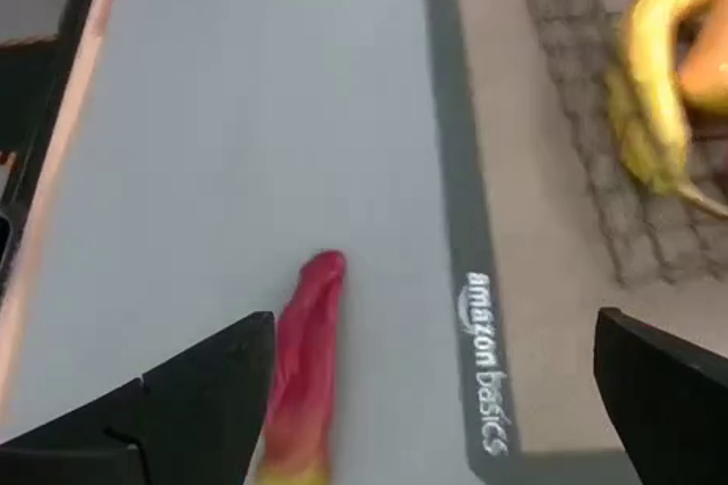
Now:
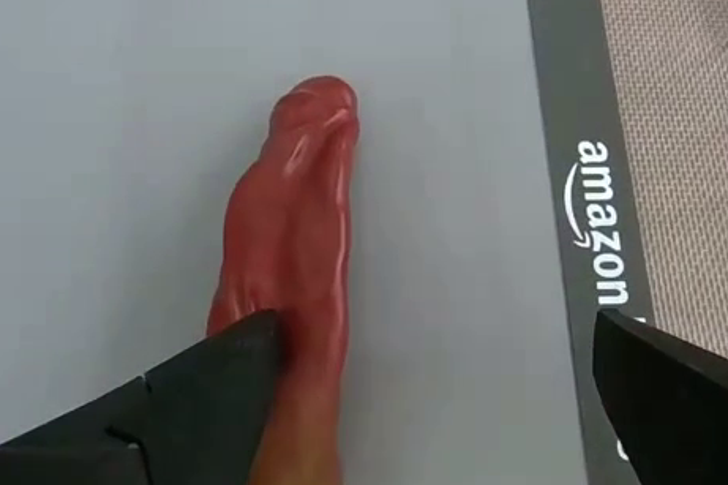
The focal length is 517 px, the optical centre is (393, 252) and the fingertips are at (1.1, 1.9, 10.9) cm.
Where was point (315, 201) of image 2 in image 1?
[318, 321]
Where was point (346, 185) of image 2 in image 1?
[336, 311]
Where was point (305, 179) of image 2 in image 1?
[313, 309]
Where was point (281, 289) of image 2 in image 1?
[302, 371]
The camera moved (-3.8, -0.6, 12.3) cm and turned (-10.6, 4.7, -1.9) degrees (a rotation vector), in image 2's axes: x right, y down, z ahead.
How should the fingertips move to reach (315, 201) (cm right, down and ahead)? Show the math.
Same point in image 1: (318, 321)
Lens distortion: small
Without the rotation = (318, 321) rotated by (10.6, -4.7, 1.9) degrees = (274, 222)
Parallax in x = 274 - 315 = -41 px
Pixels from centre = 274 - 393 = -119 px
Depth = (focal length · move right - pixels from centre · move ahead) / parallax = (517 · (-3.8) - (-119) · 12.3) / (-41) = (-1964.6 - (-1463.7)) / (-41) = -500.9 / (-41) = 12.2 cm
Right of the camera = (x - centre x) · depth / focal length = (315 - 393) · 12.2 / 517 = -1.8 cm
Down from the camera = (y - centre y) · depth / focal length = (201 - 252) · 12.2 / 517 = -1.2 cm
From the fingertips = (right, down, depth) - fingertips = (-1.8, -1.2, 12.2) - (1.1, 1.9, 10.9) = (-2.9, -3.1, 1.3) cm
Would closing now pinch that exact spot? no
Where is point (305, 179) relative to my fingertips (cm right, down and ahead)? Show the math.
Same point in image 1: (313, 309)
Lens distortion: small
Without the rotation = (313, 309) rotated by (10.6, -4.7, 1.9) degrees = (269, 210)
Parallax in x = 269 - 305 = -36 px
Pixels from centre = 269 - 393 = -124 px
Depth = (focal length · move right - pixels from centre · move ahead) / parallax = (517 · (-3.8) - (-124) · 12.3) / (-36) = (-1964.6 - (-1525.2)) / (-36) = -439.4 / (-36) = 12.2 cm
Right of the camera = (x - centre x) · depth / focal length = (305 - 393) · 12.2 / 517 = -2.1 cm
Down from the camera = (y - centre y) · depth / focal length = (179 - 252) · 12.2 / 517 = -1.7 cm
From the fingertips = (right, down, depth) - fingertips = (-2.1, -1.7, 12.2) - (1.1, 1.9, 10.9) = (-3.2, -3.6, 1.3) cm
Would closing now pinch that exact spot? no
